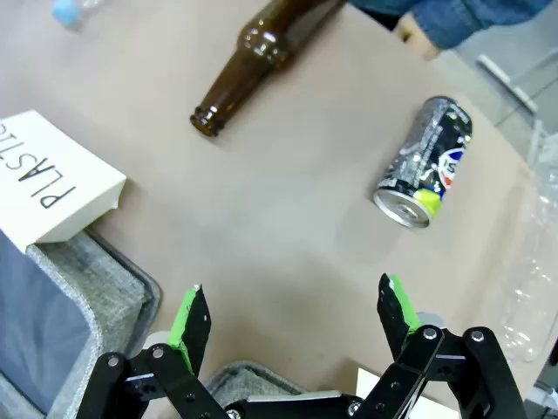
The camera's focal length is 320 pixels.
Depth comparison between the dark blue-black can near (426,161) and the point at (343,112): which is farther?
The point at (343,112).

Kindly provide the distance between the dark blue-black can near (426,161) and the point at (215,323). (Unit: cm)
About 21.0 centimeters.

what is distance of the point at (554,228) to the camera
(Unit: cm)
About 29.5 centimeters.

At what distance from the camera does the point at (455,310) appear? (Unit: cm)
About 26.5 centimeters.

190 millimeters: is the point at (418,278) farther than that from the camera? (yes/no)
Yes.

